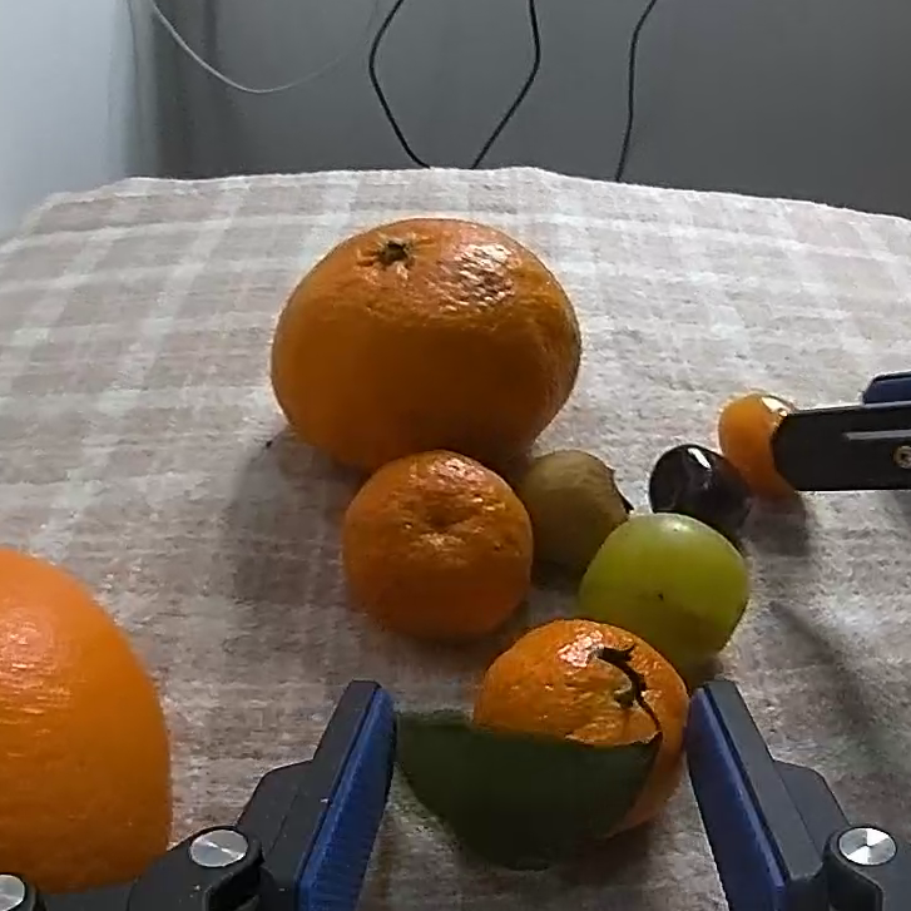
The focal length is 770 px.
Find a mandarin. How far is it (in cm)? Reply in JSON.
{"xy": [435, 543], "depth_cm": 14.0}
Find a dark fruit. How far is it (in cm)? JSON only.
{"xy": [698, 484], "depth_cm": 17.1}
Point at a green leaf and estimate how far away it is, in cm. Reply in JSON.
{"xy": [523, 791], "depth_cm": 10.3}
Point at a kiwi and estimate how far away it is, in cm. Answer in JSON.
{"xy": [572, 490], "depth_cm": 16.3}
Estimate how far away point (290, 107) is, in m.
0.519
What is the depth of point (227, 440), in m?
0.189
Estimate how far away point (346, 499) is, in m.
0.179
